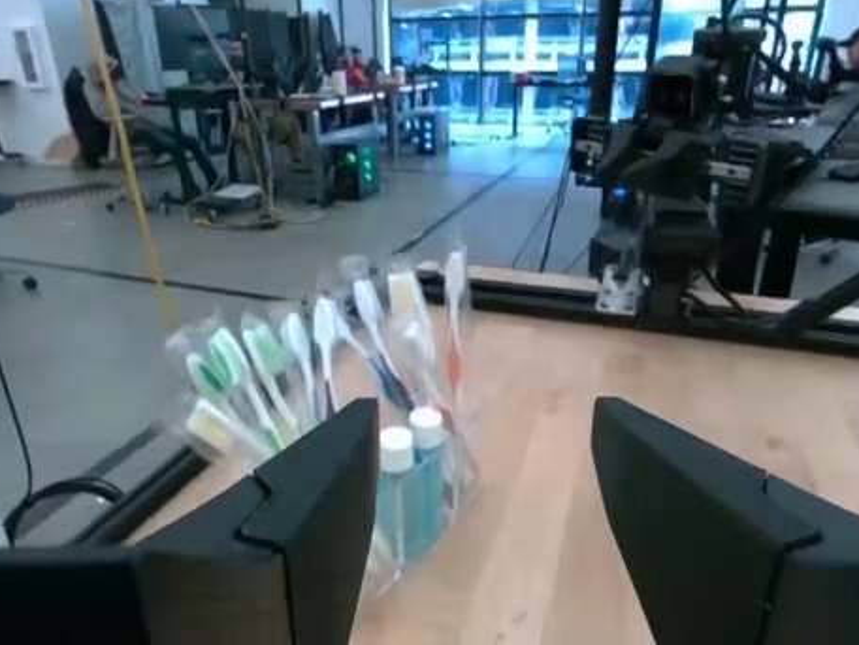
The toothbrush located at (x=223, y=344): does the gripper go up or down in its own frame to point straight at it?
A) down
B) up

A) down

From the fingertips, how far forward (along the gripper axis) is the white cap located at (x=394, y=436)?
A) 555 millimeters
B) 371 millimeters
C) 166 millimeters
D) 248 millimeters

D) 248 millimeters

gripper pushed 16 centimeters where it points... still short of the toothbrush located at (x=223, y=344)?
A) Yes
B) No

A) Yes

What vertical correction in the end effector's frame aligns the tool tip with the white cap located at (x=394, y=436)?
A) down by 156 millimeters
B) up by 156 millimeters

A) down by 156 millimeters

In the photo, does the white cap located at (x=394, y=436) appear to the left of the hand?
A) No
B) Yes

B) Yes

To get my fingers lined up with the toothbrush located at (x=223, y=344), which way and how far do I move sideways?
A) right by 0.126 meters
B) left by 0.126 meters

B) left by 0.126 meters

